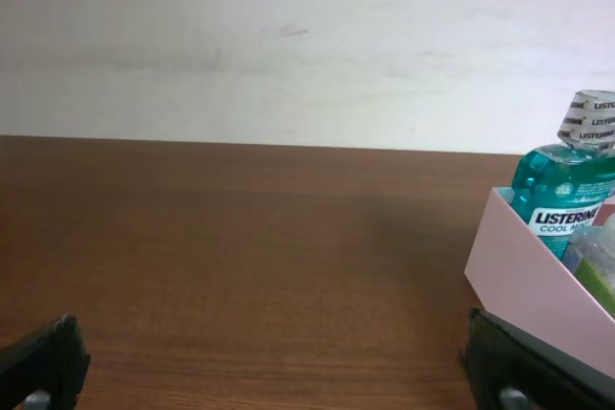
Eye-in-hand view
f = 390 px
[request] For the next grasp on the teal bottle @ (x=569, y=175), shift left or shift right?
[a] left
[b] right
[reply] b
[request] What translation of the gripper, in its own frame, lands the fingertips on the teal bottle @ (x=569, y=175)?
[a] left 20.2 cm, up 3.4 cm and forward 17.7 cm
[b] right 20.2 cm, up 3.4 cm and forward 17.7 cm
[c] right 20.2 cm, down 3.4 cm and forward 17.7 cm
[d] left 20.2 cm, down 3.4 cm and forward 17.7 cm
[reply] c
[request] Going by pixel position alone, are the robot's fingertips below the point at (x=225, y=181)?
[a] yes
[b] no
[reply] a
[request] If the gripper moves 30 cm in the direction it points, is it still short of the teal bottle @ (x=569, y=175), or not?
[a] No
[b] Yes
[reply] a
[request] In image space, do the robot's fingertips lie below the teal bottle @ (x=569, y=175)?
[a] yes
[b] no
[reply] a
